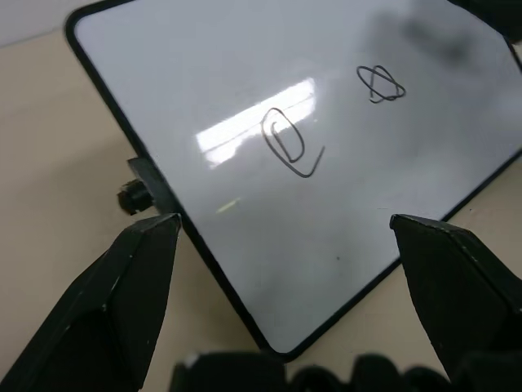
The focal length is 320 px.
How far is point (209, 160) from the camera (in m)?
0.150
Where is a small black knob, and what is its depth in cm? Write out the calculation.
Location: (132, 198)
Opposite edges: (125, 184), (141, 211)
Size in pixels = √((141 - 125)² + (211 - 184)²) = 31 px
Physical size ≈ 1.4 cm
Distance = focal length × physical size / size in pixels = 320 × 1.4 / 31 = 14.5 cm
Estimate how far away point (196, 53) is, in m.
0.153
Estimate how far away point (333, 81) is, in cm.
17.9
